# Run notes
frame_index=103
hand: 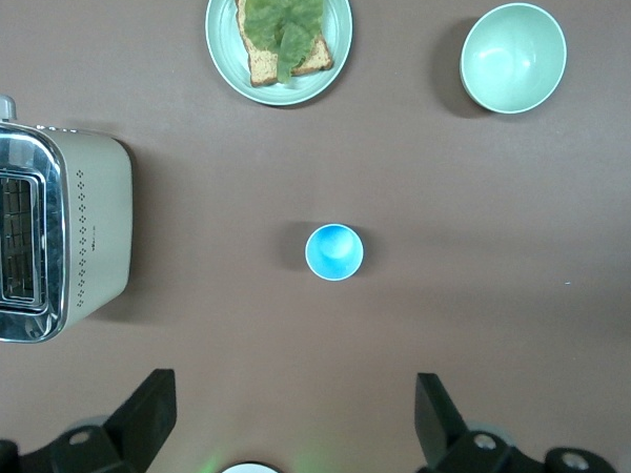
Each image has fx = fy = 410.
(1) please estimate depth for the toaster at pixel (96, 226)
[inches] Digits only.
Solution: 20.3
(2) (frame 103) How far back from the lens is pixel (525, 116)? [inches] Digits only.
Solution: 23.1
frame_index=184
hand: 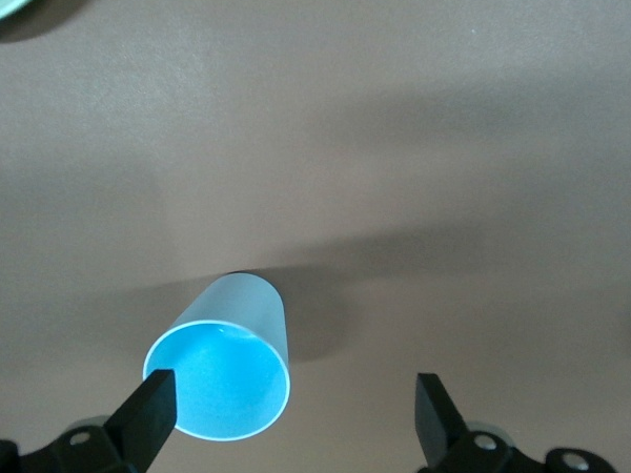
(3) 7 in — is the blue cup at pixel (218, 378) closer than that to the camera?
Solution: Nope.
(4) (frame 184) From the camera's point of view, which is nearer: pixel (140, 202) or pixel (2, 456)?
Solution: pixel (2, 456)
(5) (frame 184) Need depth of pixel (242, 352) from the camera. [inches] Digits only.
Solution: 11.4
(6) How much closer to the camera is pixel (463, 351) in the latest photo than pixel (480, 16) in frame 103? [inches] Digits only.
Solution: 10.1
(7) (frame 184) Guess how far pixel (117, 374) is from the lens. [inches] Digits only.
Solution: 12.1
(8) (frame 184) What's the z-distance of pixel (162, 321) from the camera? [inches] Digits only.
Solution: 11.5
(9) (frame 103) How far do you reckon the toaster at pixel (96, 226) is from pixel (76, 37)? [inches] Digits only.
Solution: 11.4
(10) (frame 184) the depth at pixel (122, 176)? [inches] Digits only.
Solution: 10.2
